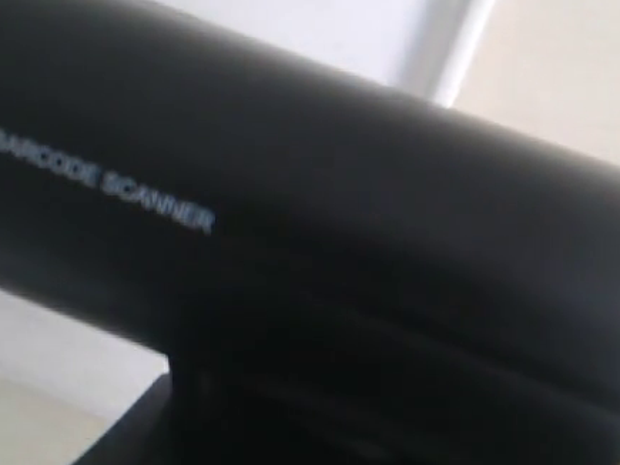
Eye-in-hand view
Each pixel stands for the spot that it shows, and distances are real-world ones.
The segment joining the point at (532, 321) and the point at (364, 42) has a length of 17.0 centimetres.
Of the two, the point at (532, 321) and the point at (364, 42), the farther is the point at (364, 42).
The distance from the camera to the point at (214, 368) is 7.7 centimetres.
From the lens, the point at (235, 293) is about 7.1 centimetres away.
